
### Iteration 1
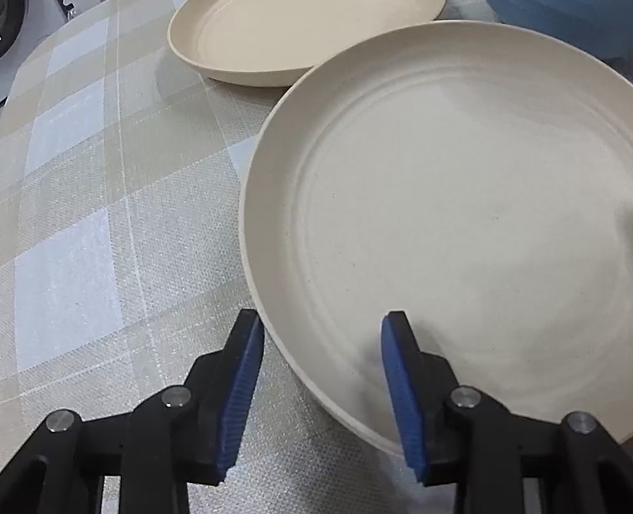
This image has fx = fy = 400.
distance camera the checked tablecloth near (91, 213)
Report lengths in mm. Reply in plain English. Estimated at 238mm.
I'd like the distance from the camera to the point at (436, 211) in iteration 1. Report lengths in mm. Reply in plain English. The depth is 185mm.
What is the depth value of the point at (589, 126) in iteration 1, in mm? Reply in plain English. Around 180mm.

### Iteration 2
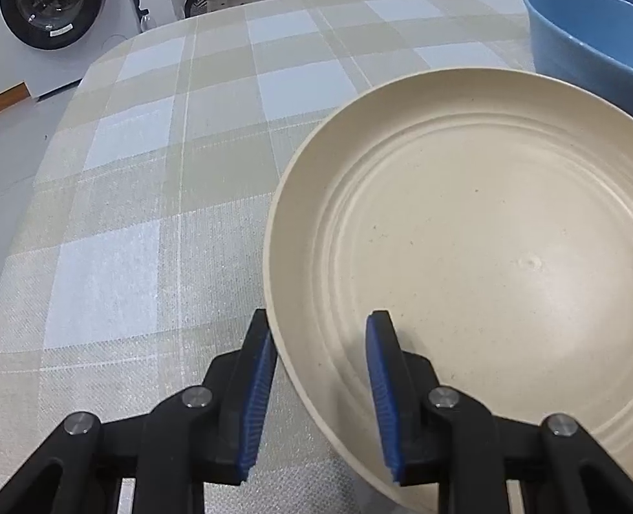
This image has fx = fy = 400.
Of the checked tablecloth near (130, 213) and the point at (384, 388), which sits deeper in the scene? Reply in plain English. The checked tablecloth near (130, 213) is deeper.
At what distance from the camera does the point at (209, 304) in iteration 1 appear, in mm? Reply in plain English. About 195mm from the camera.
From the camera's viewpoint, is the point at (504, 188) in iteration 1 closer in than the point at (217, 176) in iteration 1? Yes.
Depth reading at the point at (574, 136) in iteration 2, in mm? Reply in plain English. That's 191mm.
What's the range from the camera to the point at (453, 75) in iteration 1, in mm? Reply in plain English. 204mm, roughly.
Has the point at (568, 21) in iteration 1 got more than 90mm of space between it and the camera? Yes.
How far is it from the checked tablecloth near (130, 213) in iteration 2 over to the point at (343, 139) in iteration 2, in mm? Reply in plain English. It comes to 185mm.
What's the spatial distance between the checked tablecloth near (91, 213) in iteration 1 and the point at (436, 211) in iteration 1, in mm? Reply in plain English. About 218mm, straight-line.
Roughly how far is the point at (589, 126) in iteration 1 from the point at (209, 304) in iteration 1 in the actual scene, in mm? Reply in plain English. 233mm
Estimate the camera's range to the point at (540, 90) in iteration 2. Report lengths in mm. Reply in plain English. 189mm from the camera.
